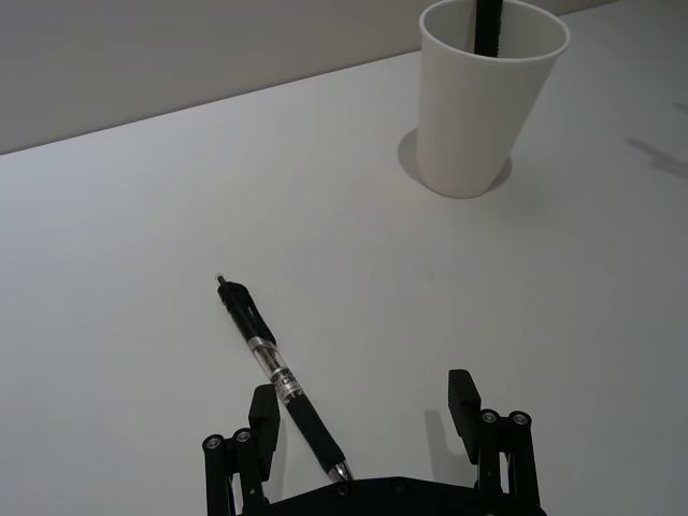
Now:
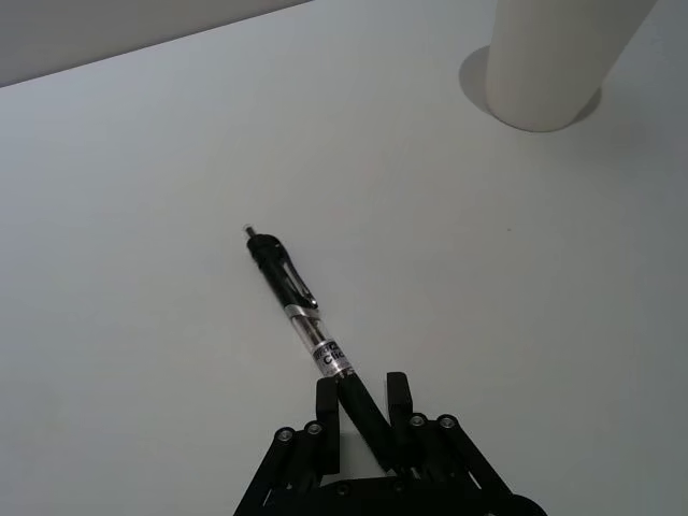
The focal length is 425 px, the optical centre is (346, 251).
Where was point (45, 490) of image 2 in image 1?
[37, 498]
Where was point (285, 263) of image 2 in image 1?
[249, 306]
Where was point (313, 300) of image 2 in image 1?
[272, 337]
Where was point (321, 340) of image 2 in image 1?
[277, 367]
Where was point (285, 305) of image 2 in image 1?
[248, 339]
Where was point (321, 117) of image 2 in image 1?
[284, 184]
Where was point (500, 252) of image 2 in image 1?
[426, 295]
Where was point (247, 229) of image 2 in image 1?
[218, 277]
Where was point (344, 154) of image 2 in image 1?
[302, 214]
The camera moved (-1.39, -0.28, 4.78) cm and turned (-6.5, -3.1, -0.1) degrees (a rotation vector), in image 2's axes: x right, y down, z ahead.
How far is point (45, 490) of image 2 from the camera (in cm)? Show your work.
Same point in image 1: (37, 498)
Lens distortion: small
Without the rotation = (37, 498) rotated by (6.5, 3.1, 0.1) degrees = (86, 430)
Shift in y = 430 - 490 = -60 px
Pixels from centre = 430 - 251 = 179 px
Depth = (focal length * move down - pixels from centre * move ahead) / shift = (425 * (-0.28) - 179 * 4.78) / (-60) = (-119 - 855.62) / (-60) = -974.62 / (-60) = 16.2 cm
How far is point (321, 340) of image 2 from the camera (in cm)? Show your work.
Same point in image 1: (277, 367)
Lens distortion: small
Without the rotation = (277, 367) rotated by (6.5, 3.1, 0.1) degrees = (302, 316)
Shift in y = 316 - 340 = -24 px
Pixels from centre = 316 - 251 = 65 px
Depth = (focal length * move down - pixels from centre * move ahead) / shift = (425 * (-0.28) - 65 * 4.78) / (-24) = (-119 - 310.7) / (-24) = -429.7 / (-24) = 17.9 cm
